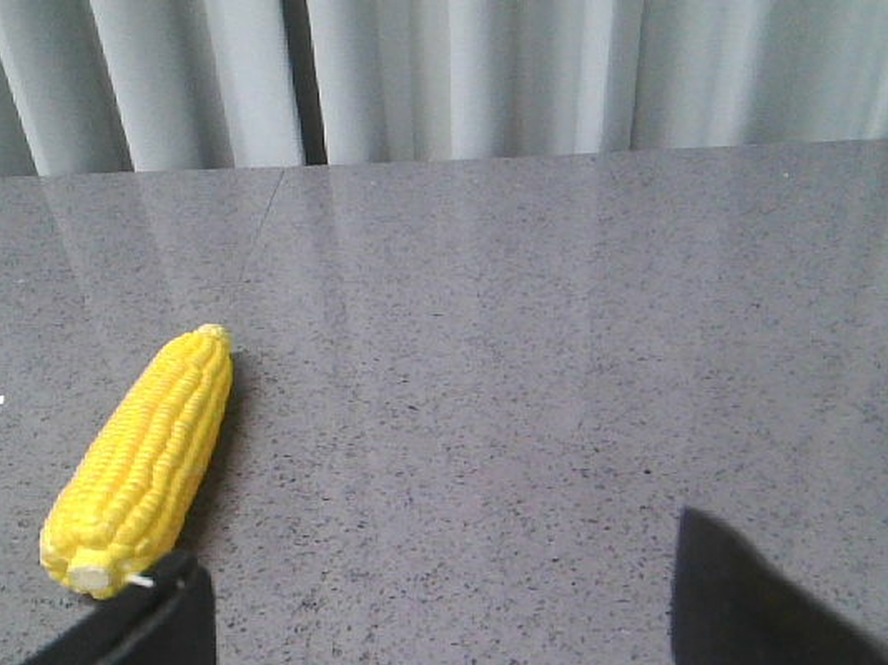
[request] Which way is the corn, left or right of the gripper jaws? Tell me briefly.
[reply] Hmm, left.
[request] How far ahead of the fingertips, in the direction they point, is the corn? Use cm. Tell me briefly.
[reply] Around 17.9 cm forward.
